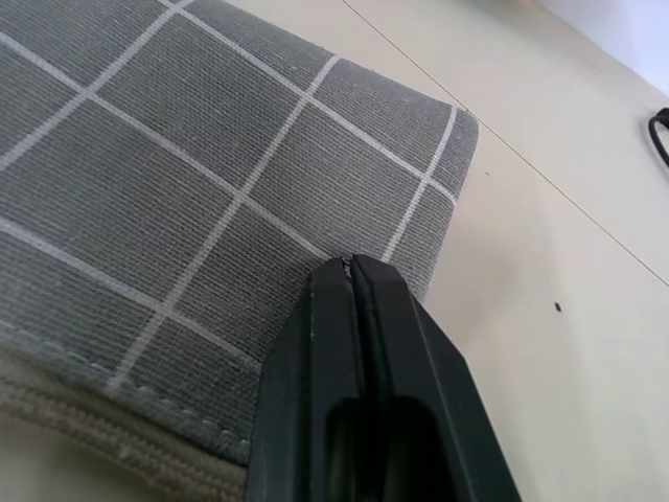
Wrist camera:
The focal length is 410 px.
Tell me how far into the scene the plaid fabric seen at (157, 157) sits, measured from the camera. Use inches. Digits only.
4
Depth estimate for the point at (579, 412), please. Use inches. Digits only.
5
Is the point at (391, 333) farther from the camera than the point at (158, 50)? Answer yes or no.
no
